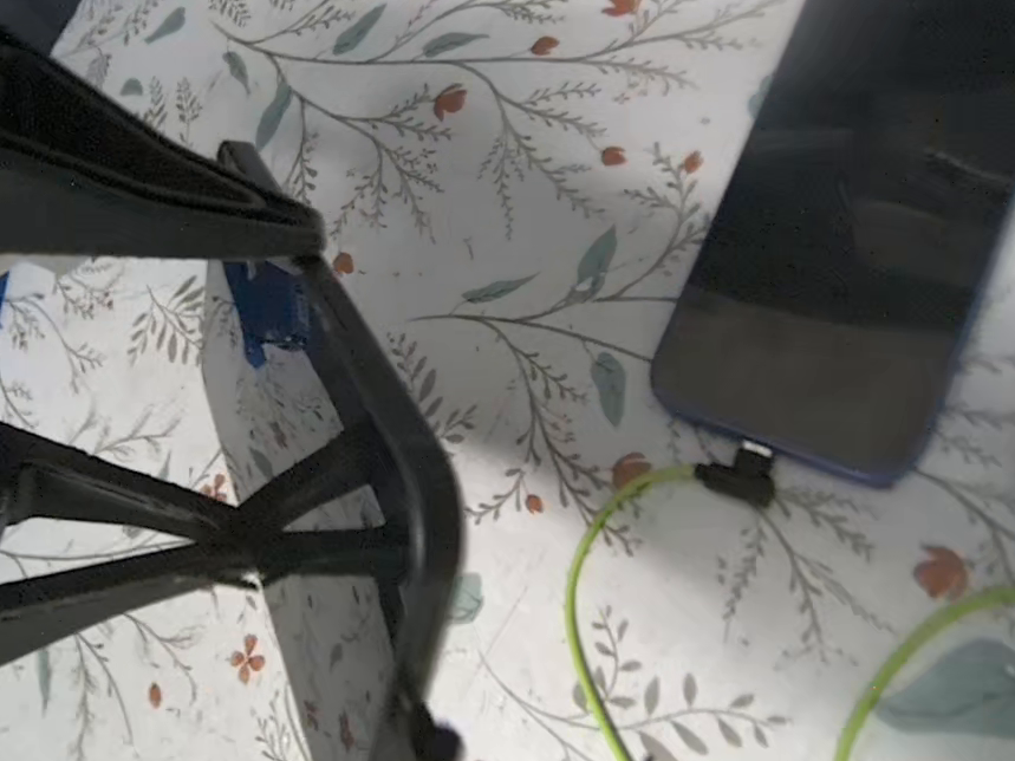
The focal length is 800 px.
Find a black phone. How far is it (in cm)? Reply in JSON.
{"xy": [826, 306], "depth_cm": 21.4}
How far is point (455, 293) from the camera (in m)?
0.283
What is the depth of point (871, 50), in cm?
23.3
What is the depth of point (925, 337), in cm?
20.0
